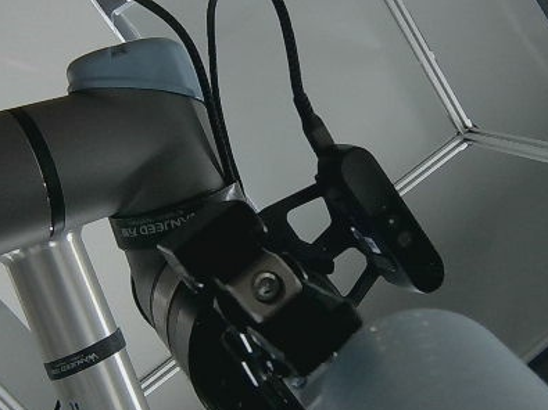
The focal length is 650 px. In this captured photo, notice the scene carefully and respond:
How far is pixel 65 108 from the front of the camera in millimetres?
368

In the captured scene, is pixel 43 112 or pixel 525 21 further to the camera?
pixel 525 21

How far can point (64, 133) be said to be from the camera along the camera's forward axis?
356mm

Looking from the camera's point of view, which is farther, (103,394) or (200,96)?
(103,394)

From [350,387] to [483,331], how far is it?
0.127 feet

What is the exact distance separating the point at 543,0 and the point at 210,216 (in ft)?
10.495

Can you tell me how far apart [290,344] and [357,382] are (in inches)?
1.24

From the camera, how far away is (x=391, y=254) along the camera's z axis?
1.025 feet

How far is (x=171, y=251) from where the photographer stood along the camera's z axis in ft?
0.677

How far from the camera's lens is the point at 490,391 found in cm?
13.7

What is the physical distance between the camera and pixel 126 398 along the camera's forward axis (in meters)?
0.553

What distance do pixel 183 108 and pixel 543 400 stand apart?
306 millimetres

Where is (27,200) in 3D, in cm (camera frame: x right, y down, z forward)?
(-12.7, -0.3, 33.5)

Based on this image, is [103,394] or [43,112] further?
[103,394]

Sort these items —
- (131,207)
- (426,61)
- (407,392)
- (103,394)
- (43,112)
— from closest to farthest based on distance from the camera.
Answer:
(407,392)
(43,112)
(131,207)
(103,394)
(426,61)

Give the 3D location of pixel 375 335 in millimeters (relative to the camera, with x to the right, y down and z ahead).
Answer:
(28, 36, 181)

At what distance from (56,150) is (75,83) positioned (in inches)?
2.62

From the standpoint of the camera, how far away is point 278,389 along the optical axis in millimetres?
268

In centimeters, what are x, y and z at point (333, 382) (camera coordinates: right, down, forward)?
(1.6, 4.8, 17.6)

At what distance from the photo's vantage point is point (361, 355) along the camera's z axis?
0.577 ft

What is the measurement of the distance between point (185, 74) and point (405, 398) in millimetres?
306

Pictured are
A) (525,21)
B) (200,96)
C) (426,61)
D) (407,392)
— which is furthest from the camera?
(525,21)

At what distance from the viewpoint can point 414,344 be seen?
6.56 inches
